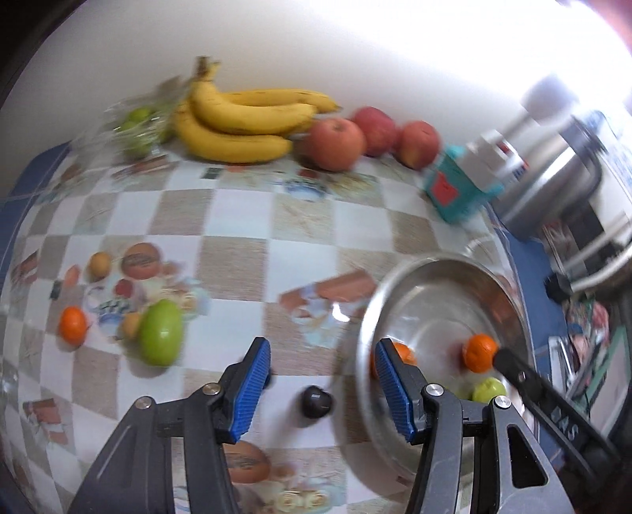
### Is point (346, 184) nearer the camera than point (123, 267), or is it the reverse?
Point (123, 267).

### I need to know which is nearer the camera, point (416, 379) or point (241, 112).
Point (416, 379).

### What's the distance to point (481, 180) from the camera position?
Around 209 millimeters.

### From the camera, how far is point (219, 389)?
Around 73 millimeters.

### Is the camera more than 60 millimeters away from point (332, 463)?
Yes.

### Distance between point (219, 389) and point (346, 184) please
Around 267 millimeters.

